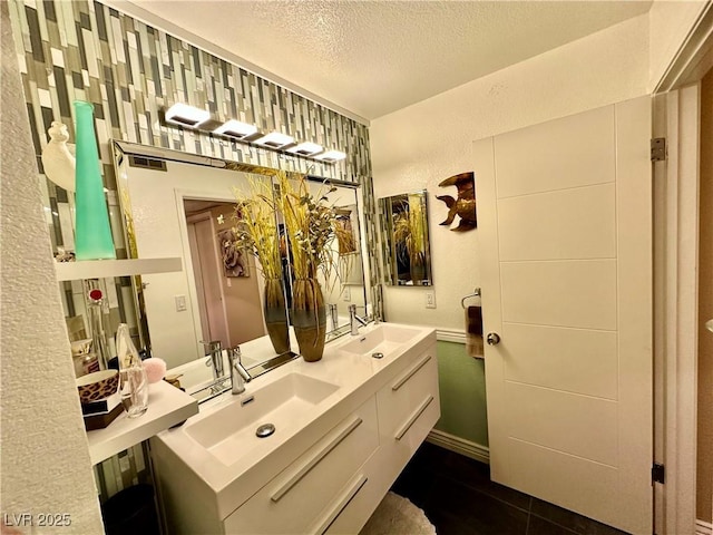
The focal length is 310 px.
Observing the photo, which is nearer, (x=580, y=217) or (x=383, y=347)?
(x=580, y=217)

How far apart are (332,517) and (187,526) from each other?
447 millimetres

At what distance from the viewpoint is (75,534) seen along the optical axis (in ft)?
1.08

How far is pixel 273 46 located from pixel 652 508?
8.96ft

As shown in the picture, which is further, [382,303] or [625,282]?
[382,303]

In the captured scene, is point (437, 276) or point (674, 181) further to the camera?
point (437, 276)

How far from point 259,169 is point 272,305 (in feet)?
2.22

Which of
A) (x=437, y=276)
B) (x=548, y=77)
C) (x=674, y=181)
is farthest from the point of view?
(x=437, y=276)

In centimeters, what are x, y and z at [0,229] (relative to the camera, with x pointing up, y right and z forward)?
(4, -34, 29)

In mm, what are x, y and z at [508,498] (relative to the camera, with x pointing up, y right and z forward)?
(-1285, 845, 1708)

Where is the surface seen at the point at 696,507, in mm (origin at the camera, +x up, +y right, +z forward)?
(-1096, 1553, 1402)

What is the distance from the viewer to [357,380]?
1.24 metres

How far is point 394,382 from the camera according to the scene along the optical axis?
141 centimetres

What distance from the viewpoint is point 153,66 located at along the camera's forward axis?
118 cm

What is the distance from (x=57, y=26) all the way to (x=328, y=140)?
125cm

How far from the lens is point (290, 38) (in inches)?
52.4

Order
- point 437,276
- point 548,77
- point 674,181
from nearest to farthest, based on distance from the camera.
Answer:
point 674,181 < point 548,77 < point 437,276

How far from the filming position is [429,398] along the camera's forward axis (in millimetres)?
1707

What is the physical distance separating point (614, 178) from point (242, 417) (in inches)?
73.0

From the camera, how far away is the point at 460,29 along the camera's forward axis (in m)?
1.37

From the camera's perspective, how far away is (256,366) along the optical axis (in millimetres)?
1452

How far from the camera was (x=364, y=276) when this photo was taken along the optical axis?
7.15 feet

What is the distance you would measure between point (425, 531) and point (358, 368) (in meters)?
0.93
